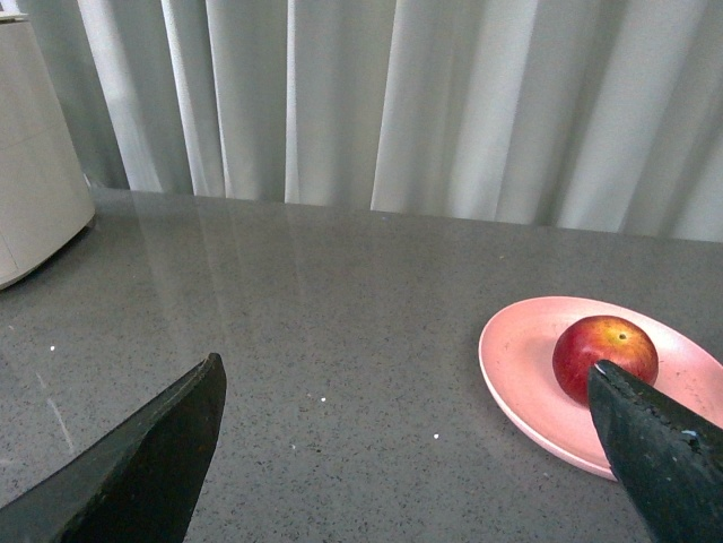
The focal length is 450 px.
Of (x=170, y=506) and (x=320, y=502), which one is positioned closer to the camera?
(x=170, y=506)

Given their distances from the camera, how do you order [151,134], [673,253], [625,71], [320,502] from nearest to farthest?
[320,502]
[625,71]
[673,253]
[151,134]

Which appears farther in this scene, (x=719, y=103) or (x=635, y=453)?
(x=719, y=103)

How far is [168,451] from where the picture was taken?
0.252 feet

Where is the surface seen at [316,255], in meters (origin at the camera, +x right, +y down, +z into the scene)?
(-0.061, -0.032, 0.633)

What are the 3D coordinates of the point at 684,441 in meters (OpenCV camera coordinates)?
(0.053, 0.027, 0.073)

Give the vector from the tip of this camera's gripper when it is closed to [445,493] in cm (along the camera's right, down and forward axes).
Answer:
(5.3, 13.5, 22.4)

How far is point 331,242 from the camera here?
66.9 centimetres

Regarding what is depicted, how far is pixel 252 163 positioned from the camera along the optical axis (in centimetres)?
75.9

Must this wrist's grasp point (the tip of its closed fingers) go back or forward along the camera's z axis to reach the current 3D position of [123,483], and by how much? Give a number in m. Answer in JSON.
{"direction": "back", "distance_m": 0.036}

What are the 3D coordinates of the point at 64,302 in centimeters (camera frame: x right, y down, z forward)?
(-35.3, 2.9, 53.3)

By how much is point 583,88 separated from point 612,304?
0.304m

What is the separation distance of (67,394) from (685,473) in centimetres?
47.0

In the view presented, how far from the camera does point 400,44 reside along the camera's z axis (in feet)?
1.959

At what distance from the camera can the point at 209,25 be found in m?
0.622

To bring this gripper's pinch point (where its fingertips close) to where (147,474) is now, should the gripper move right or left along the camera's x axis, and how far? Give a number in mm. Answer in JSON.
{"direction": "left", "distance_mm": 43}

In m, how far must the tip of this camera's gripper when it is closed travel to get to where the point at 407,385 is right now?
0.327

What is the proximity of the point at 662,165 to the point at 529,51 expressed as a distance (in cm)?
26.4

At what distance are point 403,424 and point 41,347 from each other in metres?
0.379

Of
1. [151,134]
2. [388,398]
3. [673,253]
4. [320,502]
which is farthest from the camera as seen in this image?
[151,134]

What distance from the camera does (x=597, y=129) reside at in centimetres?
62.8

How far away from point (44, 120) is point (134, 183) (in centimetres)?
26.5

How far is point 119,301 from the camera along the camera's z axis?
21.01 inches

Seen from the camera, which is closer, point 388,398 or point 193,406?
point 193,406

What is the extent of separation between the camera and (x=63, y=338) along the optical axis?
0.476m

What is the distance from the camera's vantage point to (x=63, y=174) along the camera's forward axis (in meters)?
0.609

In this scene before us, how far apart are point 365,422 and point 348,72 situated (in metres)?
0.498
